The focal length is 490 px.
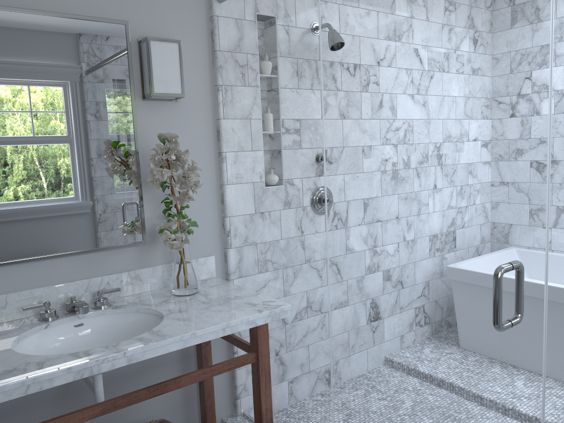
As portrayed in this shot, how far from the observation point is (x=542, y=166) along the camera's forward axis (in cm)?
493

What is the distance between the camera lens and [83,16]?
1991mm

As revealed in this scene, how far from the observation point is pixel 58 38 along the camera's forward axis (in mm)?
1944

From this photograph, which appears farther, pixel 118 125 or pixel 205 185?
pixel 205 185

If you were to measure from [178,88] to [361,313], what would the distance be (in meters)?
2.80

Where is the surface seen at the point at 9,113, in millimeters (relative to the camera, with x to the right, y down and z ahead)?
(-1040, -372, 1861)

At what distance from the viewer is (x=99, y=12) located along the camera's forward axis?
2.06m

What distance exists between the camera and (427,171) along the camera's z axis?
16.3 ft

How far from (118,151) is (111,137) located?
0.21 feet

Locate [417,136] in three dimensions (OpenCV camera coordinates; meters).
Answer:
(1.41, -0.78, 5.08)

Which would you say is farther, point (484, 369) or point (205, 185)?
point (484, 369)

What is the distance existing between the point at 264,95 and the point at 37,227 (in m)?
3.93

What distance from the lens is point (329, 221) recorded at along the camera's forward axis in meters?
4.65

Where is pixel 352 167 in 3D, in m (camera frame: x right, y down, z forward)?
(0.70, -0.44, 4.88)

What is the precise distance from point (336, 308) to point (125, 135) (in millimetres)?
2751

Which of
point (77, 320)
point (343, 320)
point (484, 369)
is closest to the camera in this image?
point (77, 320)

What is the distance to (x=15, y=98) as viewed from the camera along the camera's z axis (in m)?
1.87

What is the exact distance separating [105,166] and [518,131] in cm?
456

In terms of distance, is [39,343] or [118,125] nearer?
[39,343]

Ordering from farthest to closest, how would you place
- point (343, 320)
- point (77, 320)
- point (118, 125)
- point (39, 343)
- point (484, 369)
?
point (343, 320) > point (484, 369) > point (118, 125) > point (77, 320) > point (39, 343)

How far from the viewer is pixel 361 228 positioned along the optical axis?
460 centimetres

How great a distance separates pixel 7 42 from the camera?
1840mm

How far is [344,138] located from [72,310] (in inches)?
141
